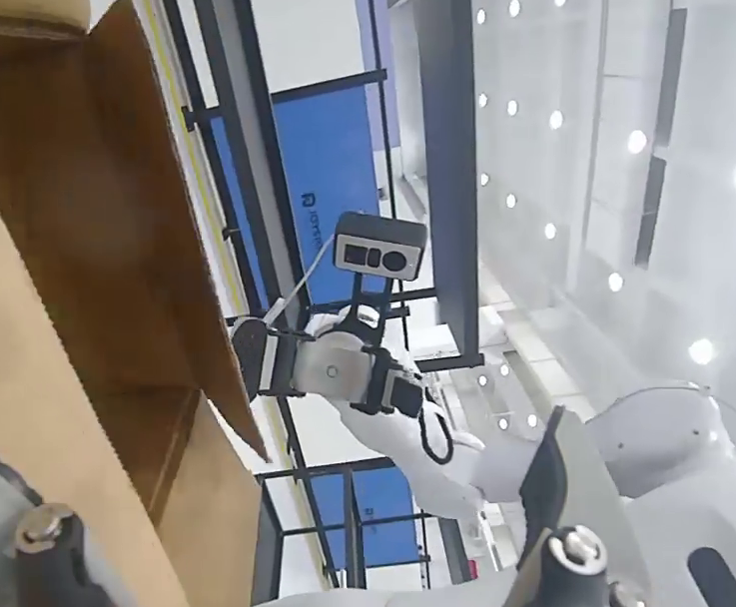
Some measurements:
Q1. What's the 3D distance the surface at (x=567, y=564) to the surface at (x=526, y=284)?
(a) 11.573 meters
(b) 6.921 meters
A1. (b)

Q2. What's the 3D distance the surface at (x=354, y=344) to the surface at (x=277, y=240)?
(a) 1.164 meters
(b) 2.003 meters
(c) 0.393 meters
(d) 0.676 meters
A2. (d)

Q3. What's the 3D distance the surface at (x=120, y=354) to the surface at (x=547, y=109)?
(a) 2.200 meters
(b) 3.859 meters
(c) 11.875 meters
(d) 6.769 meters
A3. (d)

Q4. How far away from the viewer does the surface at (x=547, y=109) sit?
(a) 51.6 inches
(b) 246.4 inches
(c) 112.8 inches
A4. (b)

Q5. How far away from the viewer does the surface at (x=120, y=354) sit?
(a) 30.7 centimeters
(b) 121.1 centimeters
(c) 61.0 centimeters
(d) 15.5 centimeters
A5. (a)

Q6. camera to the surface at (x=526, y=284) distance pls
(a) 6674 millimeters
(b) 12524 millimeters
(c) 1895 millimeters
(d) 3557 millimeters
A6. (a)

